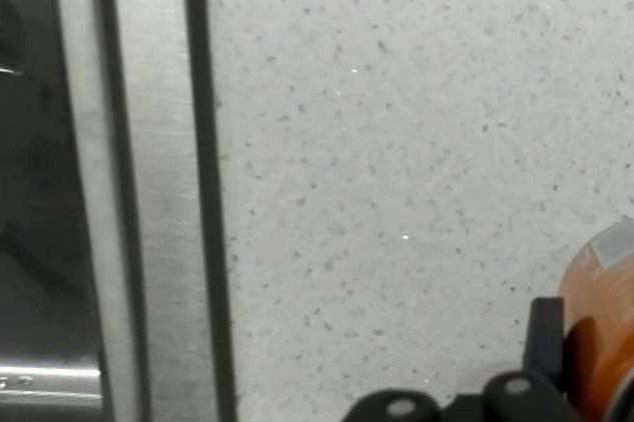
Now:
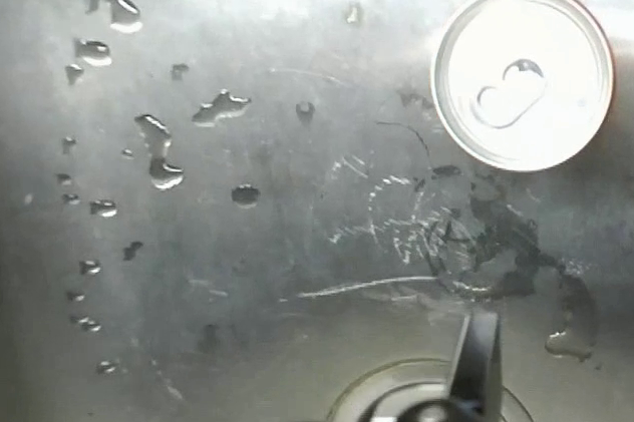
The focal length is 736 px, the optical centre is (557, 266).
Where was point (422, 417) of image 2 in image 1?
on the gripper
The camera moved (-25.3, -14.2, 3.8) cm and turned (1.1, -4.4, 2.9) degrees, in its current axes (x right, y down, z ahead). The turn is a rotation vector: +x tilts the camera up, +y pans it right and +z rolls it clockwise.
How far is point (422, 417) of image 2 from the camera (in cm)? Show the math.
In image 1: it moves with the camera, so can't triangulate
Depth ~ 11.5 cm
